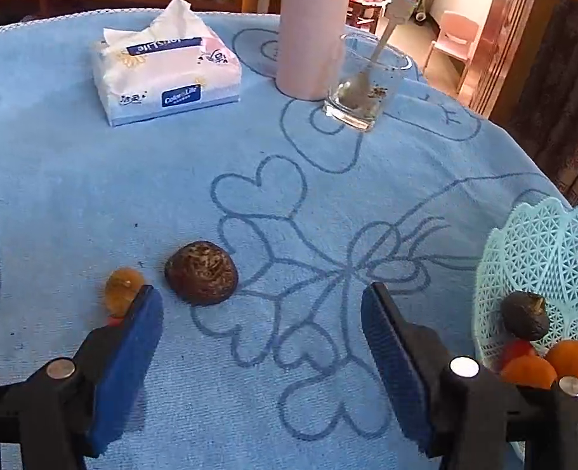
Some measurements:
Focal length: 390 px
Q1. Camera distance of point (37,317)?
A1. 7.3 in

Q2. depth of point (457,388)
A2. 2.9 in

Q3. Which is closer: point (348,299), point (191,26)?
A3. Point (348,299)

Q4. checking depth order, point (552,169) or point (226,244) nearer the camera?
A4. Point (226,244)

